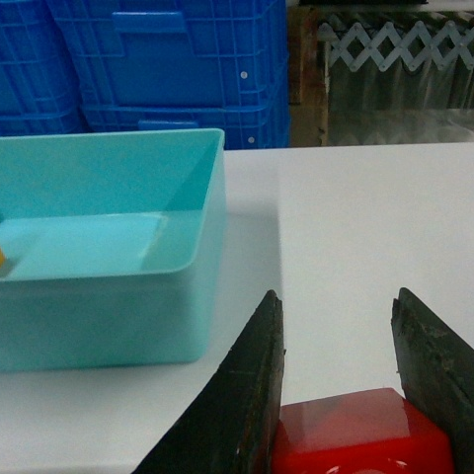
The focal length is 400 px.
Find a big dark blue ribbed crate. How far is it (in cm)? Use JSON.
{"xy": [152, 53], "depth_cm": 59.4}
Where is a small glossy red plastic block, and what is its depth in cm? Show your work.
Position in the image: (369, 432)
Endpoints: (276, 431), (441, 431)
Span in pixels = 441 - 276 = 165 px
True span ~ 3.0 cm
Depth = focal length * true span / span in pixels = 400 * 3.0 / 165 = 7.3 cm
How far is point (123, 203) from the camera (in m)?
0.467
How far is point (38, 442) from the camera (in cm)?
26.7
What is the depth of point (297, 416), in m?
0.077
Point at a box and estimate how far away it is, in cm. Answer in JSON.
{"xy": [106, 222], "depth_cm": 46.2}
